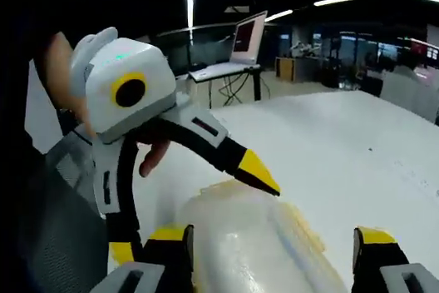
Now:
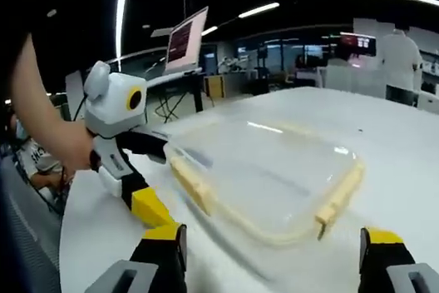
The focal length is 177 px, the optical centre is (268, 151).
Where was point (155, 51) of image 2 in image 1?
[230, 25]
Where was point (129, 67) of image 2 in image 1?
[201, 37]
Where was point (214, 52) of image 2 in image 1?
[289, 33]
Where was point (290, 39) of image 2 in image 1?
[364, 34]
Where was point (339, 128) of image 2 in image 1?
[354, 143]
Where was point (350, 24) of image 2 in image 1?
[423, 30]
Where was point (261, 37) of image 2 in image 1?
[336, 27]
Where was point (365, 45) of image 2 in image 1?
[434, 56]
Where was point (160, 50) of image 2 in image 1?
[234, 26]
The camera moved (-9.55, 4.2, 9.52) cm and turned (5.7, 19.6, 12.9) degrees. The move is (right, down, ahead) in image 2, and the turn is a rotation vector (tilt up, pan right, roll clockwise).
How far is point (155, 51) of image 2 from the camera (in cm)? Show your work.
In image 1: (230, 25)
Lens distortion: too large to triangulate
Estimated depth ≈ 394.5 cm
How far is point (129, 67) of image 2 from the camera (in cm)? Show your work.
In image 1: (201, 37)
Lens distortion: too large to triangulate
Estimated depth ≈ 363.0 cm
